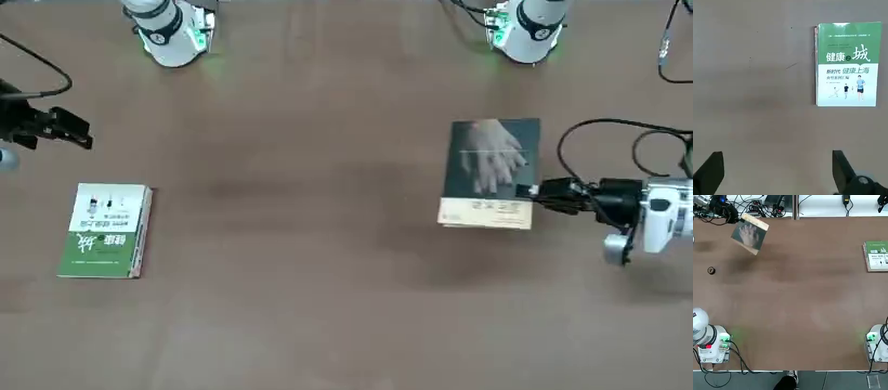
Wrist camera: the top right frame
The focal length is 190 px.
how to center the jaws on the green-and-white book at 848,65? left or right, up or down, how much
Give it in m. Round it. Answer: 0.18 meters right and 0.07 meters up.
How much more forward travel do the fingers need to be level with the green-and-white book at 848,65 in m? Round it. Answer: Approx. 0.38 meters.
